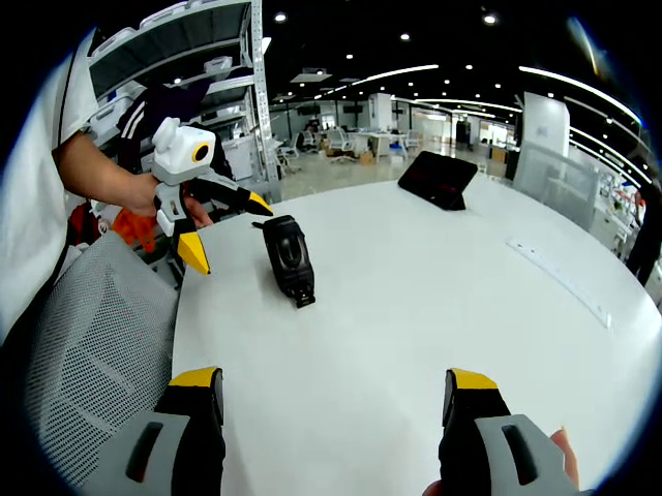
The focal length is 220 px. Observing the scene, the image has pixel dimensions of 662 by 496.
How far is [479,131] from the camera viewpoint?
12.876ft

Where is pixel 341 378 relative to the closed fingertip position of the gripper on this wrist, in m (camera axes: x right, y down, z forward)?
(0.003, 0.044, 0.055)

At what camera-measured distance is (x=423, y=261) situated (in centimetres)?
30.8

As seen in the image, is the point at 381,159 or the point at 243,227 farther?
the point at 381,159

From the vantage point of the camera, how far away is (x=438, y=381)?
0.540 feet

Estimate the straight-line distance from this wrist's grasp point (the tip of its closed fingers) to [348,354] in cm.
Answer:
8.1

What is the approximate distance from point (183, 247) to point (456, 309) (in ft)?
1.000

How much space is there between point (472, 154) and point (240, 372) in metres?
5.993

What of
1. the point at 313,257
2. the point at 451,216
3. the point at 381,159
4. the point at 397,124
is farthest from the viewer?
the point at 397,124

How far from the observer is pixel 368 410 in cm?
15.2

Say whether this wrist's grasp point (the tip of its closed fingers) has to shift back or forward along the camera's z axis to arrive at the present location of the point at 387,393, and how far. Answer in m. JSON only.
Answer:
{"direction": "forward", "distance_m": 0.038}

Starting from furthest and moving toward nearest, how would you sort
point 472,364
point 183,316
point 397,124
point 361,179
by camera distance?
point 397,124, point 361,179, point 183,316, point 472,364

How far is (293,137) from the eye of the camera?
15.186 feet

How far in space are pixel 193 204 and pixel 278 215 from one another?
246mm

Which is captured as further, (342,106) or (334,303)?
(342,106)

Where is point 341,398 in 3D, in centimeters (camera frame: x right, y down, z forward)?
(0.7, 11.8, 16.4)

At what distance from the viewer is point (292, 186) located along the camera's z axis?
10.309 feet

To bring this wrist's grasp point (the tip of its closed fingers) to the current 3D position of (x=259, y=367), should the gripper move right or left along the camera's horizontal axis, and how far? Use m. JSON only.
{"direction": "left", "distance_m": 0.078}

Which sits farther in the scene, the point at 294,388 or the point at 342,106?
the point at 342,106

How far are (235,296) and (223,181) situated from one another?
16.6 centimetres

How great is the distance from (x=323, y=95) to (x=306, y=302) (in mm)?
6171

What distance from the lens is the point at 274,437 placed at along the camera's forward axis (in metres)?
0.134

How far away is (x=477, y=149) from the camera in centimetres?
412.0

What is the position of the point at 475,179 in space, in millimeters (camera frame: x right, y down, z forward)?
(576, -340, 709)

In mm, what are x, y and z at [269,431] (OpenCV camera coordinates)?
(-54, 142, 138)

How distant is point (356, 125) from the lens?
494.2 centimetres

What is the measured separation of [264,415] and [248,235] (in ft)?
1.154
